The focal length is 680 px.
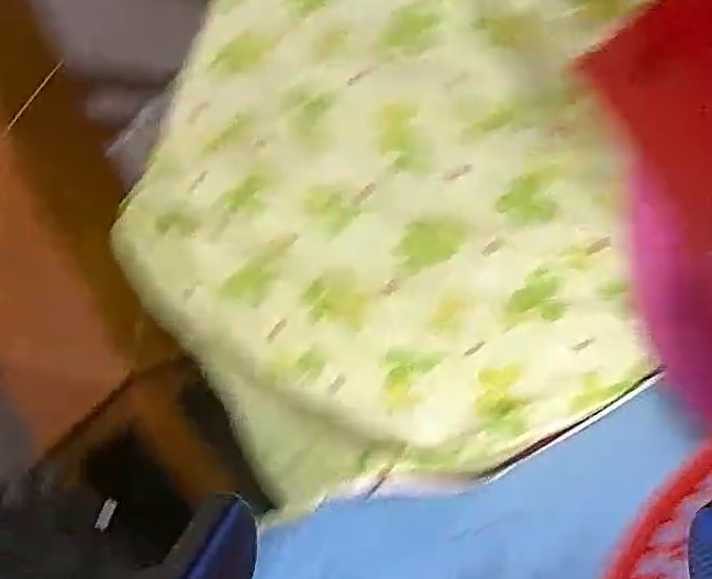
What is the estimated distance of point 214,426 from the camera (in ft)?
4.455

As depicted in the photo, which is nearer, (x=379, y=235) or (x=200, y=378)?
(x=379, y=235)

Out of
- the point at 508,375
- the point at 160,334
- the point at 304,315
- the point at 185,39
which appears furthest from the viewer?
the point at 185,39

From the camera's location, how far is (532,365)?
39.25 inches

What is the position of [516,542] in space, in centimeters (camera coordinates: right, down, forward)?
(15.6, 25.3, 62.7)

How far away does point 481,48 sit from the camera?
1.100m

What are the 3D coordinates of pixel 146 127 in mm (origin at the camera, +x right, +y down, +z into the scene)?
(-1399, -1055, 4224)

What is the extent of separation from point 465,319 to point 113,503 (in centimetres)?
83.9

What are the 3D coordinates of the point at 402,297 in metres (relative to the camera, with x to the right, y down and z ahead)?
(0.082, 0.014, 1.186)

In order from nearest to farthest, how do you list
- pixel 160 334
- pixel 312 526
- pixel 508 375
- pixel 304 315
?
pixel 312 526 → pixel 508 375 → pixel 304 315 → pixel 160 334

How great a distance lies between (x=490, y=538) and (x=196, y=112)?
106.5cm

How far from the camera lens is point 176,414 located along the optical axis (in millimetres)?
1289

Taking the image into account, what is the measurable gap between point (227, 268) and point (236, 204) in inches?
5.00

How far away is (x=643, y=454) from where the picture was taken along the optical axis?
622 millimetres

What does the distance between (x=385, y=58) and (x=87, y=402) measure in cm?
89.3

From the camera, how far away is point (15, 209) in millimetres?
1306

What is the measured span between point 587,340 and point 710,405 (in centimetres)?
46.2

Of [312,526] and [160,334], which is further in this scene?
[160,334]

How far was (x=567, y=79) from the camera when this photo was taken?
0.869 m

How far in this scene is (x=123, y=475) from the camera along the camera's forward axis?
131.6cm

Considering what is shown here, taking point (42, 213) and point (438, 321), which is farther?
point (42, 213)

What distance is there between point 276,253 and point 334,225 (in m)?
0.130

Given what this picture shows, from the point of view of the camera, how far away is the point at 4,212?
1320 millimetres
